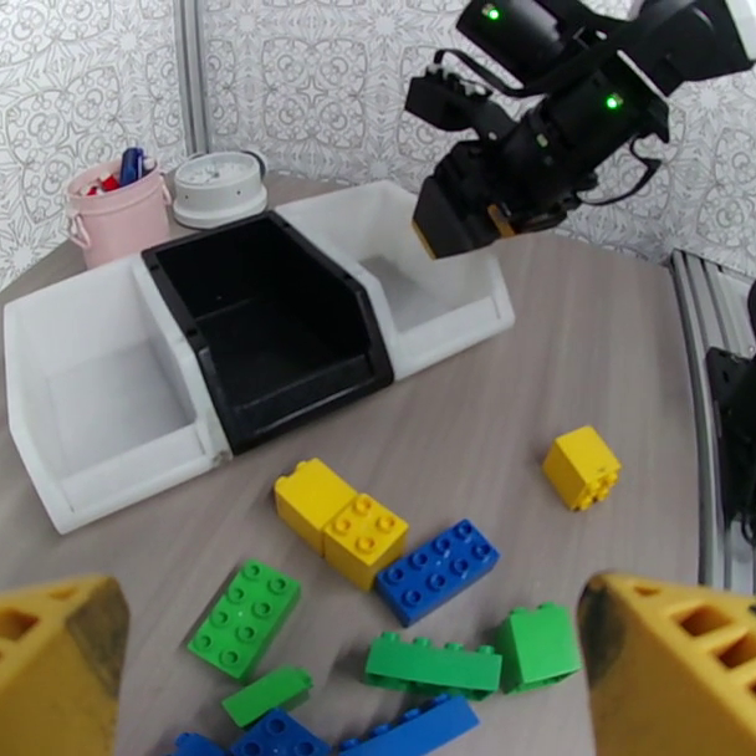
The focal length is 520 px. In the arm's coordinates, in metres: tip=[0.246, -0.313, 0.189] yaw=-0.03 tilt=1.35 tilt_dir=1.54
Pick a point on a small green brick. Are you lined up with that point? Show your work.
Small green brick: at (281, 689)
Going straight down, the gripper lands at: (348, 735)
Offset right in the image: about -0.031 m
Offset up in the image: about 0.018 m
Image right, in the arm's axes = (cos(yaw), sin(yaw)) = (cos(-0.03), sin(-0.03)) = (1.000, -0.030)
Image up, in the arm's axes = (-sin(yaw), cos(yaw)) = (0.030, 1.000)
Move = offset right * image right + offset up * image up = -0.031 * (1.000, -0.030) + 0.018 * (0.030, 1.000) = (-0.030, 0.019) m
Target = tip + move = (0.246, -0.313) + (-0.030, 0.019) = (0.216, -0.294) m
Distance to move = sqrt((-0.030)^2 + 0.019^2) = 0.036 m
Lined up (within 0.02 m)? 0.036 >= 0.02, so no
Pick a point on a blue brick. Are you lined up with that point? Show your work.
Blue brick: at (458, 557)
Going straight down, the gripper lands at: (348, 735)
Offset right in the image: about 0.060 m
Offset up in the image: about 0.095 m
Image right, in the arm's axes = (cos(yaw), sin(yaw)) = (cos(-0.03), sin(-0.03)) = (1.000, -0.030)
Image up, in the arm's axes = (-sin(yaw), cos(yaw)) = (0.030, 1.000)
Move = offset right * image right + offset up * image up = 0.060 * (1.000, -0.030) + 0.095 * (0.030, 1.000) = (0.063, 0.093) m
Target = tip + move = (0.246, -0.313) + (0.063, 0.093) = (0.309, -0.220) m
Distance to move = sqrt(0.063^2 + 0.093^2) = 0.112 m
Lined up (within 0.02 m)? 0.112 >= 0.02, so no
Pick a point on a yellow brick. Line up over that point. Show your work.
Yellow brick: at (364, 536)
Going straight down, the gripper lands at: (348, 735)
Offset right in the image: about 0.008 m
Offset up in the image: about 0.097 m
Image right, in the arm's axes = (cos(yaw), sin(yaw)) = (cos(-0.03), sin(-0.03)) = (1.000, -0.030)
Image up, in the arm's axes = (-sin(yaw), cos(yaw)) = (0.030, 1.000)
Move = offset right * image right + offset up * image up = 0.008 * (1.000, -0.030) + 0.097 * (0.030, 1.000) = (0.011, 0.097) m
Target = tip + move = (0.246, -0.313) + (0.011, 0.097) = (0.257, -0.216) m
Distance to move = sqrt(0.011^2 + 0.097^2) = 0.098 m
Lined up before the move (within 0.02 m)? 0.098 >= 0.02, so no
